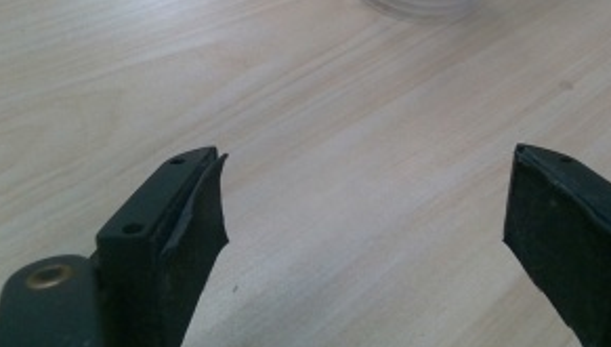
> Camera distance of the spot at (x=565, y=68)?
around 21.3 centimeters
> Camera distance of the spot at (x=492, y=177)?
around 17.5 centimeters
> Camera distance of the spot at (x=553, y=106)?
around 19.9 centimeters
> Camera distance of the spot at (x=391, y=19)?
around 21.9 centimeters
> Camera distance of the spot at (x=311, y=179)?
around 16.7 centimeters
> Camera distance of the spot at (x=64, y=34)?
around 19.4 centimeters
